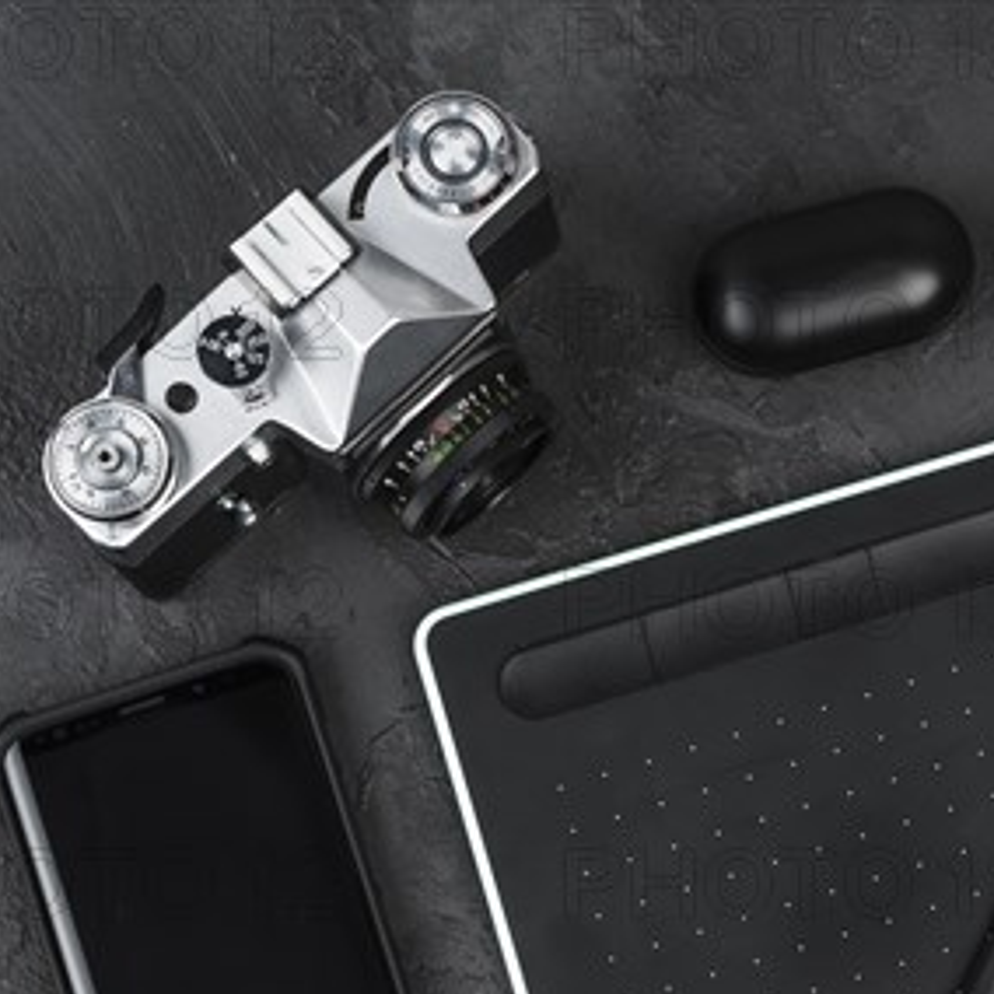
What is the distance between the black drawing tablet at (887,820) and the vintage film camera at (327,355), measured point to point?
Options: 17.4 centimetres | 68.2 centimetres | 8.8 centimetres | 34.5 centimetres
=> 17.4 centimetres
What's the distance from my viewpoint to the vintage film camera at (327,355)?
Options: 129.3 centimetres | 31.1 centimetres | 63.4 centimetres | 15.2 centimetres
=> 63.4 centimetres
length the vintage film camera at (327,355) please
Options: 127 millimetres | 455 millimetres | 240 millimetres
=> 127 millimetres
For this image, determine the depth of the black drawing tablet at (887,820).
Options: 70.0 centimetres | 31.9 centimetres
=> 70.0 centimetres
